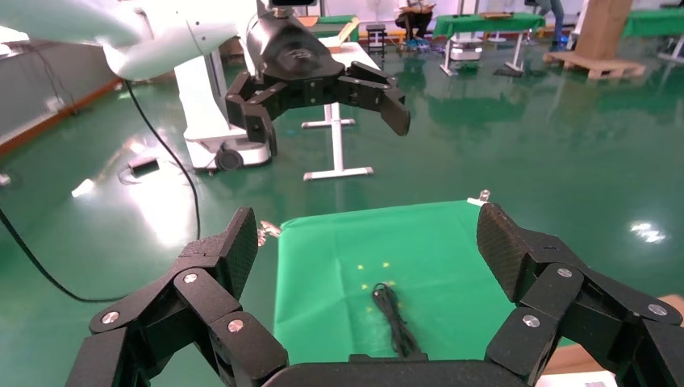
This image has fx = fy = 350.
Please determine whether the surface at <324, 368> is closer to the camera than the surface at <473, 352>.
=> yep
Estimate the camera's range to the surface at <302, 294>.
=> around 65.6cm
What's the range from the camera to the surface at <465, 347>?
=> around 57.9cm
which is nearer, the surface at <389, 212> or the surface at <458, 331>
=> the surface at <458, 331>
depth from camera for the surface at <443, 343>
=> around 58.5cm
